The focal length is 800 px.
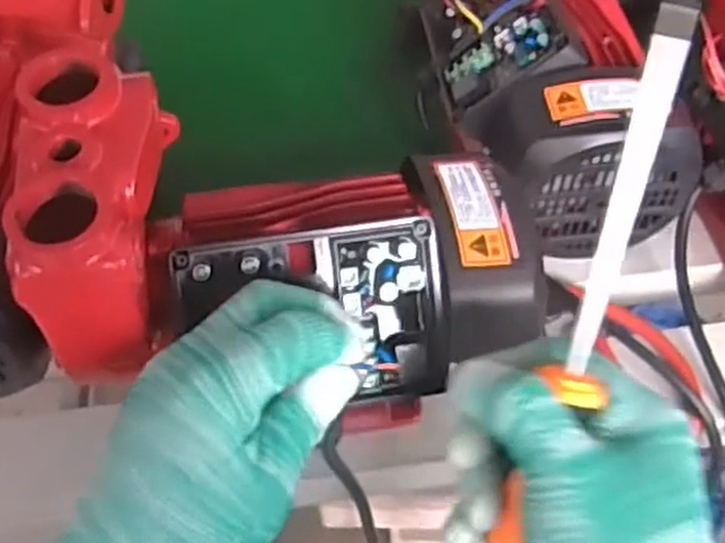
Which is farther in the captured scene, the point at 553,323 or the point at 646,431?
the point at 553,323

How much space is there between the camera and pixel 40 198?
0.308 meters

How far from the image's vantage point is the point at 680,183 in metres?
0.481

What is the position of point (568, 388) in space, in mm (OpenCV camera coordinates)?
(79, 44, 321)

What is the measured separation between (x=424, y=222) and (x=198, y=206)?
0.414ft

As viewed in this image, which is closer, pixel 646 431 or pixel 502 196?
pixel 646 431

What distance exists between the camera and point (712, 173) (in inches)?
19.38

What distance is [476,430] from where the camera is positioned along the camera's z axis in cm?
32.9

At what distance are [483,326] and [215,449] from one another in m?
0.158

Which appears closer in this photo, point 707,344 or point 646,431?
point 646,431

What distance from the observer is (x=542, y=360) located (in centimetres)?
33.9

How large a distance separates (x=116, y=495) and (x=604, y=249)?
20.2 cm

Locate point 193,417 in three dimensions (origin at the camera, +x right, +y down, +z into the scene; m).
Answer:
(-0.063, 0.053, 0.301)

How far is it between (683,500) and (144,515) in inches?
7.56

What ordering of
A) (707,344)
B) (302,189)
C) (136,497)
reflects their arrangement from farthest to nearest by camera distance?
(707,344) → (302,189) → (136,497)

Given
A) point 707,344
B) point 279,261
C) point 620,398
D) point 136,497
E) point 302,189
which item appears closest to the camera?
point 136,497

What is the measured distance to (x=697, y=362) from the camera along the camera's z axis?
1.618ft

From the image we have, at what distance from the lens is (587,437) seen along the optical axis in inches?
12.04

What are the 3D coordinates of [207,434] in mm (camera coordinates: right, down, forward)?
(-57, 59, 301)

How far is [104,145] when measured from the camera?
330mm

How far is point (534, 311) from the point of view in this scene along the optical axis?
1.329ft

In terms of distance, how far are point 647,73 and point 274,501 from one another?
0.211 m

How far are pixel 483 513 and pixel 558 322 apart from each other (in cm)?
20.0
